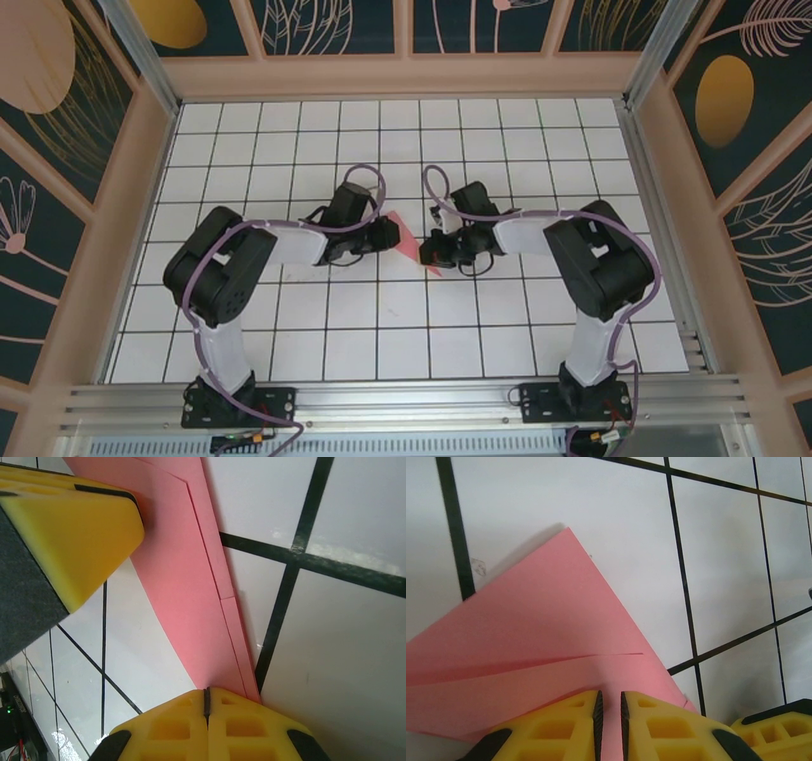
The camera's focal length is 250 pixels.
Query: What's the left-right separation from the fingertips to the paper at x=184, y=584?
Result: Relative to the jaws, the side-to-side position of the paper at x=184, y=584 is 9 millimetres to the left.
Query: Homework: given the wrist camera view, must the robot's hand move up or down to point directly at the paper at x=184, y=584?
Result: For the fingers to point right at the paper at x=184, y=584, the wrist-cam view says move up.
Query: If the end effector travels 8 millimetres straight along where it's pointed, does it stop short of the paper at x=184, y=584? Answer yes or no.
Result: yes
